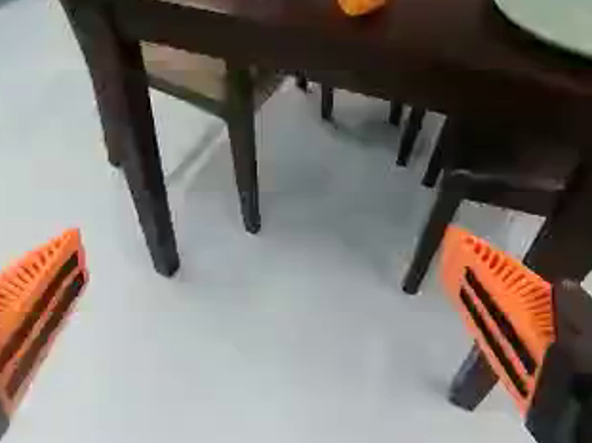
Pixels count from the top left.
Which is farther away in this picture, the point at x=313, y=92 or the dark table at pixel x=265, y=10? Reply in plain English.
Looking at the point at x=313, y=92 and the dark table at pixel x=265, y=10, the one further back is the point at x=313, y=92.
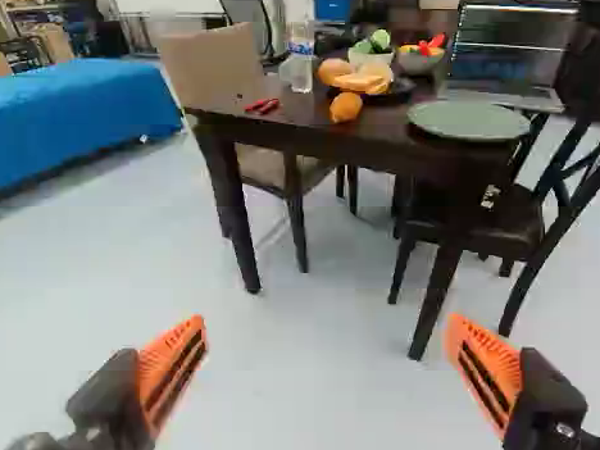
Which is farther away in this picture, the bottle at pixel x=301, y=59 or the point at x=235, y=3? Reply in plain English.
Looking at the bottle at pixel x=301, y=59 and the point at x=235, y=3, the one further back is the point at x=235, y=3.
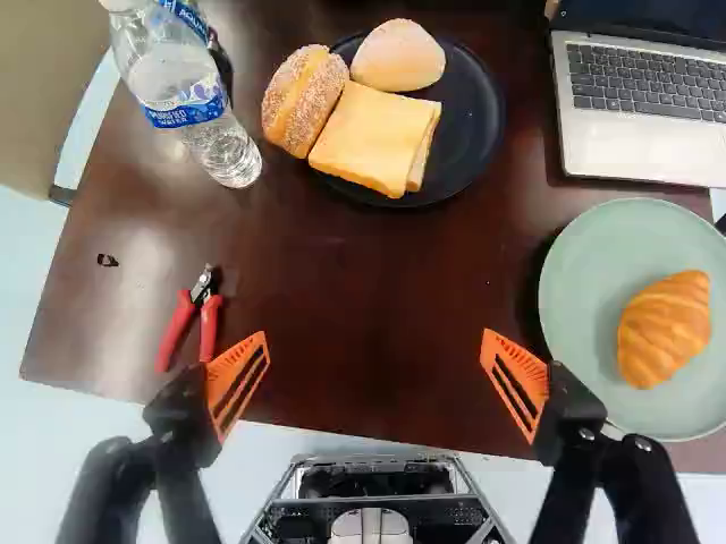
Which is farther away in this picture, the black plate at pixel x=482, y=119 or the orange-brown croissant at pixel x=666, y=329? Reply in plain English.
Looking at the black plate at pixel x=482, y=119 and the orange-brown croissant at pixel x=666, y=329, the one further back is the black plate.
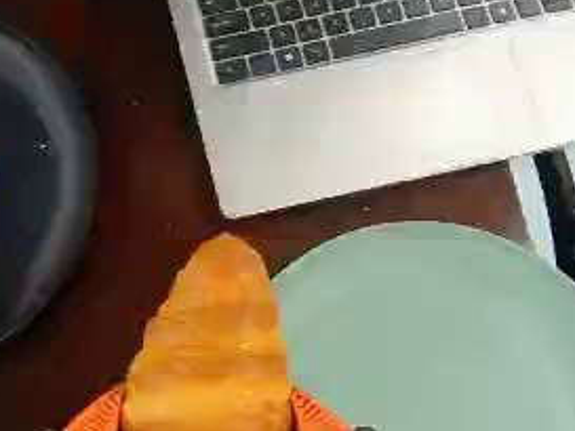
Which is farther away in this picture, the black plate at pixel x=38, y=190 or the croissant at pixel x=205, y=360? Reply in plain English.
Looking at the black plate at pixel x=38, y=190 and the croissant at pixel x=205, y=360, the one further back is the black plate.
